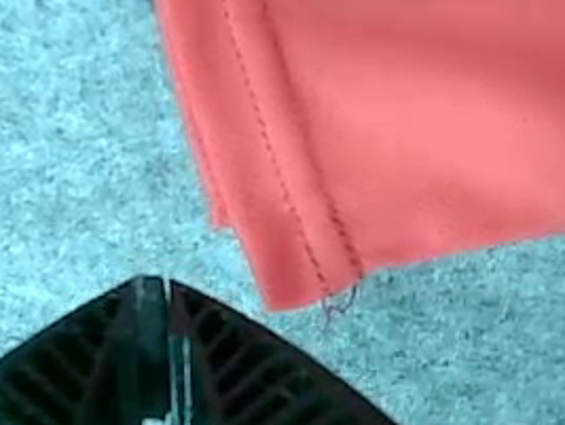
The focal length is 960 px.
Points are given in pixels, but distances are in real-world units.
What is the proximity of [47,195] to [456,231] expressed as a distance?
78mm

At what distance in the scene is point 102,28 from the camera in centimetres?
16.8

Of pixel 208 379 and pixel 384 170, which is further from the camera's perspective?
pixel 384 170

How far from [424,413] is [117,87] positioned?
0.316 ft

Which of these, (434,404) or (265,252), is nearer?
(265,252)

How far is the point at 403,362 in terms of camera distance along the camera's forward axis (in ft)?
0.673

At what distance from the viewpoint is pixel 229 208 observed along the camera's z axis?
0.178 m

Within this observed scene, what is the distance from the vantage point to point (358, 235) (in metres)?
0.186

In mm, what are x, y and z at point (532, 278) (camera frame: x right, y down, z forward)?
(49, 13, 198)

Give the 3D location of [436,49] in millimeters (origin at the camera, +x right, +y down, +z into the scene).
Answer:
(27, -29, 172)

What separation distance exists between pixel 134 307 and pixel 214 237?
0.064 m

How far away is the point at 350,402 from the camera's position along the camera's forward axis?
105mm

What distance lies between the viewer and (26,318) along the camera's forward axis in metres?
0.193

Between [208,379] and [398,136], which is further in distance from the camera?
[398,136]

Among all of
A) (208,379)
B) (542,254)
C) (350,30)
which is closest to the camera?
(208,379)

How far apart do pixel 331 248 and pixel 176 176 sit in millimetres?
32

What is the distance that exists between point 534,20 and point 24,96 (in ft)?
0.303

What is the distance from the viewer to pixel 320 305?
0.198 metres

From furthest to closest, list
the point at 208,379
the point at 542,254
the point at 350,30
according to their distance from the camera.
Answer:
the point at 542,254
the point at 350,30
the point at 208,379

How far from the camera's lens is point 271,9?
167 millimetres

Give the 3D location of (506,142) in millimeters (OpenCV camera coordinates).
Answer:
(41, -13, 180)

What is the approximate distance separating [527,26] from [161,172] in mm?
71

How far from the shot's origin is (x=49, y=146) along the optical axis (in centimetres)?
17.7
